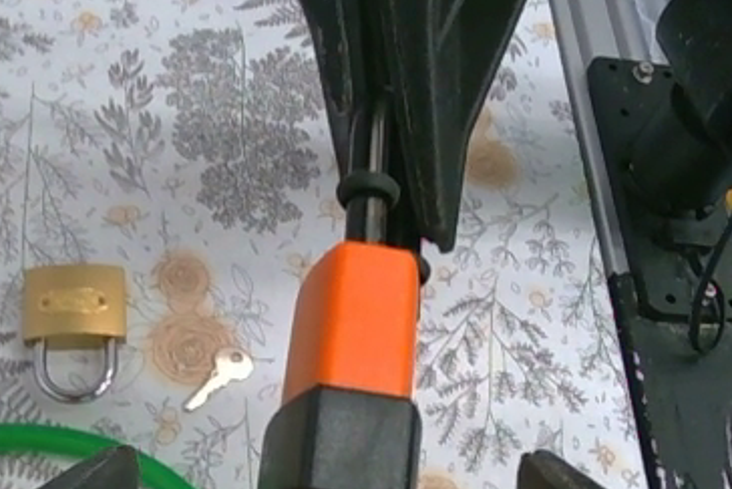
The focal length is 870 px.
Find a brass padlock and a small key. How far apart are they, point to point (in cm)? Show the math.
Brass padlock: at (71, 294), depth: about 41.7 cm
Small key: at (232, 365), depth: about 43.4 cm
Difference in the image plane: about 8.3 cm
Depth difference = 43.4 - 41.7 = 1.7 cm
Straight-line distance = sqrt(difference in the image plane^2 + depth difference^2) = sqrt(8.3^2 + 1.7^2) = 8.5 cm
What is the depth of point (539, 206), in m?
0.522
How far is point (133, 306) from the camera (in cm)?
44.0
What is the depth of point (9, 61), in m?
0.499
